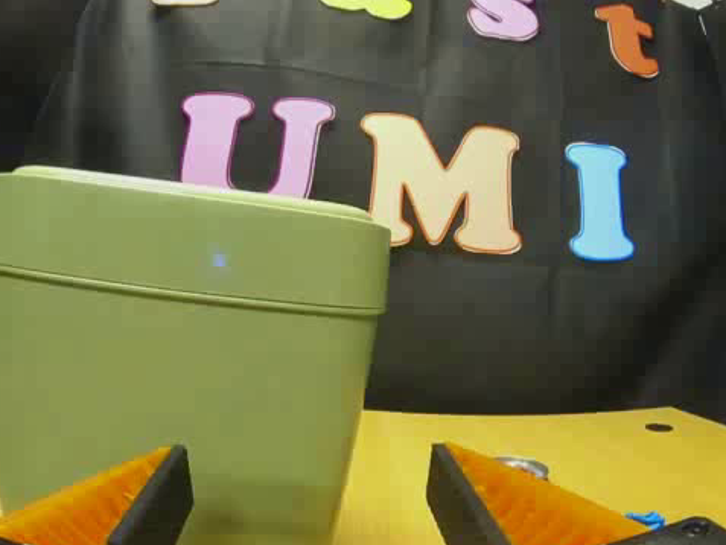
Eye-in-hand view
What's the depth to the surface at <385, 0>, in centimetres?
86.8 cm
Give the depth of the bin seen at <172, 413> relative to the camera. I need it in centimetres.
16.7 cm
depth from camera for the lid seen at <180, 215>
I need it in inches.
6.5 in
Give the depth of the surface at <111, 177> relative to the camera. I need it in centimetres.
16.0 cm
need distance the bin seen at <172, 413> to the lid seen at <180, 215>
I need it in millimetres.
86 mm
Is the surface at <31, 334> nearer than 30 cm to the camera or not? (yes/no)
yes
